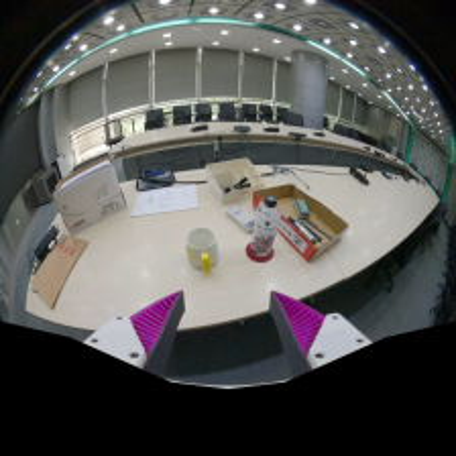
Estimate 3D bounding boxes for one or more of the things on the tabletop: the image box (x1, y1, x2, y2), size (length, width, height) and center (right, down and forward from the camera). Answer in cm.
- white and yellow mug: [185, 228, 218, 275]; [12.9, 8.1, 8.5]; [-7.2, 7.3, 49.2] cm

